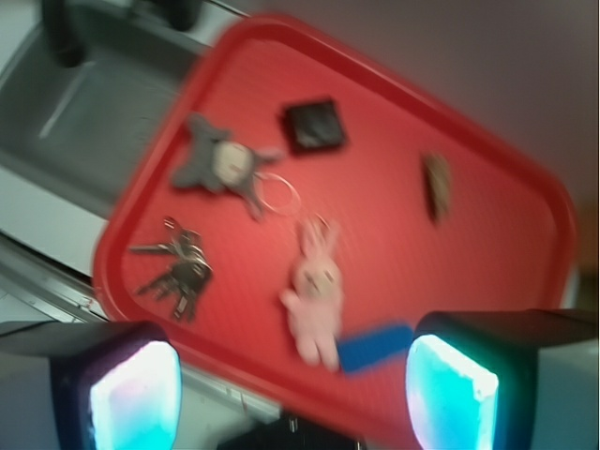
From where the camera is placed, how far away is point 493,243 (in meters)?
0.29

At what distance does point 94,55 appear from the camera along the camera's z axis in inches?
11.25

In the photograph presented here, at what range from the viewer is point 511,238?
0.973 ft

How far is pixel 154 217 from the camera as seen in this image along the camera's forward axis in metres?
0.25

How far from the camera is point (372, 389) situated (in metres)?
0.26

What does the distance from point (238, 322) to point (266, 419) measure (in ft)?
0.26

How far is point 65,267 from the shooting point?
0.777 ft

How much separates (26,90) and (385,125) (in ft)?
1.11

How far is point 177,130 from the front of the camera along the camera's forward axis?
0.802ft

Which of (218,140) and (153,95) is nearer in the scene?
(218,140)

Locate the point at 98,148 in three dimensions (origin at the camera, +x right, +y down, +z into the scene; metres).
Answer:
(-0.184, -0.080, 0.297)

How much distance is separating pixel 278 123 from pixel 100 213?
16.7 cm

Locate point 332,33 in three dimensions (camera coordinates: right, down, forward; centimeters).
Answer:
(4.4, -18.2, 27.8)

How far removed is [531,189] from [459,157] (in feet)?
0.30

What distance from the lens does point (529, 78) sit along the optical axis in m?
0.24

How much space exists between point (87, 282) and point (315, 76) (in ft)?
0.87

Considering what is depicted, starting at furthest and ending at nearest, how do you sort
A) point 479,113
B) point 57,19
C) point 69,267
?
point 479,113
point 69,267
point 57,19

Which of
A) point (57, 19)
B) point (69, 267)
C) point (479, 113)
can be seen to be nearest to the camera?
point (57, 19)

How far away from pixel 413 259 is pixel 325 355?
12.0 centimetres

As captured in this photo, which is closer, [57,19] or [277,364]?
[57,19]

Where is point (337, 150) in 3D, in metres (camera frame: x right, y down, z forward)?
(0.046, -0.071, 0.275)

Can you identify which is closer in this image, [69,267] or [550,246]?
[69,267]

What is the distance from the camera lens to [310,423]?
23.3cm
